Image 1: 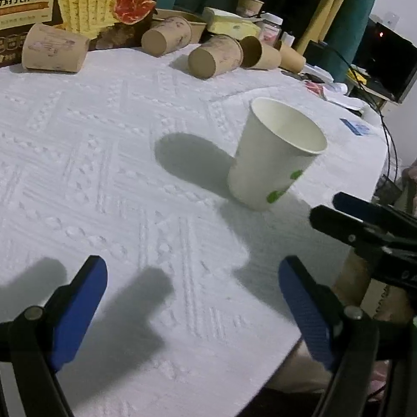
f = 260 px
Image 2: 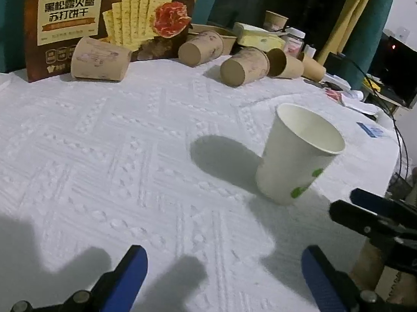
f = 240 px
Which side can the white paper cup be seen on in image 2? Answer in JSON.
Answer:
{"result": "right"}
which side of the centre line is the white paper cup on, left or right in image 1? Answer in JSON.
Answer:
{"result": "right"}
